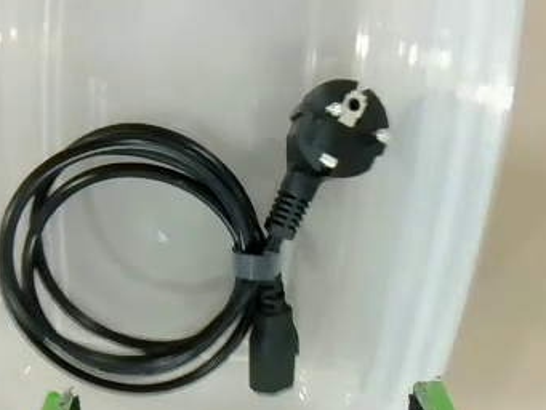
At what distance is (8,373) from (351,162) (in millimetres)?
205

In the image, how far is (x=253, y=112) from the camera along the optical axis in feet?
0.830

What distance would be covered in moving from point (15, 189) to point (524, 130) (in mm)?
244

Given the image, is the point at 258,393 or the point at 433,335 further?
the point at 258,393

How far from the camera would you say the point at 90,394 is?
0.917 feet

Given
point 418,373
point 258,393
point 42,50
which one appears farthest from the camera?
point 258,393

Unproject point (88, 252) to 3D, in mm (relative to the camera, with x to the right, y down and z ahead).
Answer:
(-91, 23, 276)

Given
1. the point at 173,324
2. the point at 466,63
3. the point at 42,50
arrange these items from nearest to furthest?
the point at 466,63 → the point at 42,50 → the point at 173,324

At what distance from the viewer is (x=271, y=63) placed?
0.246m

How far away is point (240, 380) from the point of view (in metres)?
0.288

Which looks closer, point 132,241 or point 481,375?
point 132,241

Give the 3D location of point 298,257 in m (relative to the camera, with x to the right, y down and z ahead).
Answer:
(0.012, 0.024, 0.271)

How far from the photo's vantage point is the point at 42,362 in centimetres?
28.2

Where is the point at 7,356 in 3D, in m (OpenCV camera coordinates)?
(-0.139, 0.078, 0.274)

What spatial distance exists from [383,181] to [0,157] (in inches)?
7.09

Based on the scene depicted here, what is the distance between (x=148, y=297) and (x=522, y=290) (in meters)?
0.195

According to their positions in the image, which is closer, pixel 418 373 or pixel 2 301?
pixel 418 373

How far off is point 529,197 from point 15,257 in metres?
0.256

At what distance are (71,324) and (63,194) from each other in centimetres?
7.8

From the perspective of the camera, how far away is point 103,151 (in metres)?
0.239

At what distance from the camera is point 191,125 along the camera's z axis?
256 mm

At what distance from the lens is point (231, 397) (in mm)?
287

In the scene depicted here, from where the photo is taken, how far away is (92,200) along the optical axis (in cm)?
26.8
